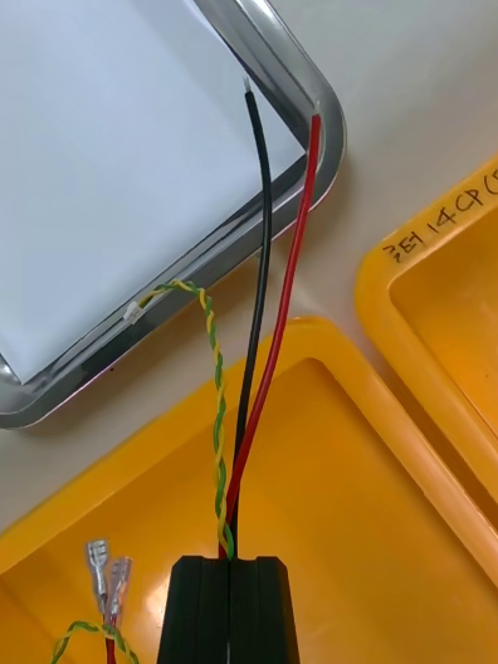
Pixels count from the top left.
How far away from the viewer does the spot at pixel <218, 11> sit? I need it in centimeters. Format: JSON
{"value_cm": 23.8}
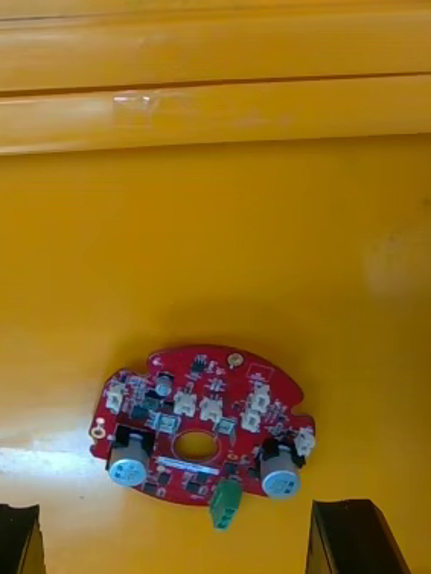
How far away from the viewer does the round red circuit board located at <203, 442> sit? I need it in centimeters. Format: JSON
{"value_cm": 26.5}
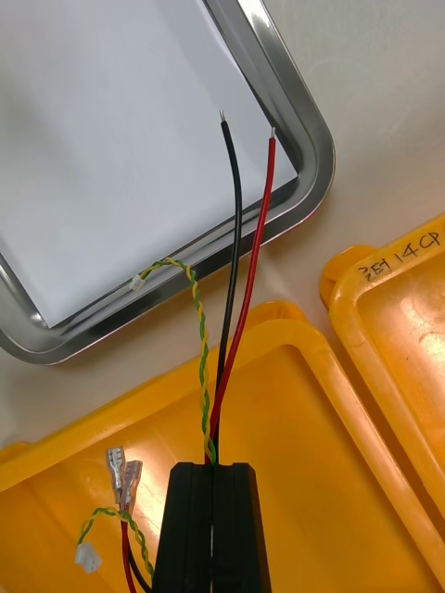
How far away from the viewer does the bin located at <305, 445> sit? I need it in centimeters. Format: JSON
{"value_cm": 28.4}
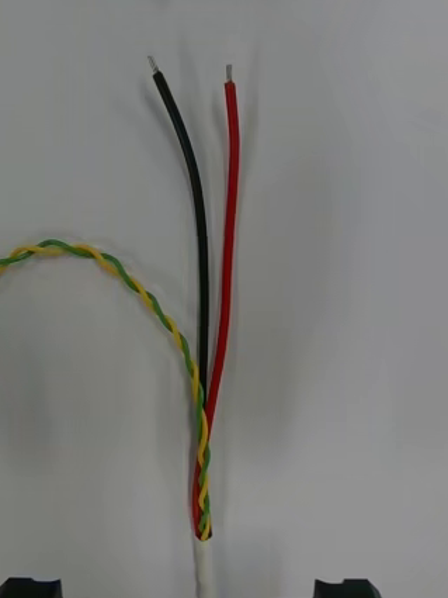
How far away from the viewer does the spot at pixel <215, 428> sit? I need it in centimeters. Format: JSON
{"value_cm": 12.5}
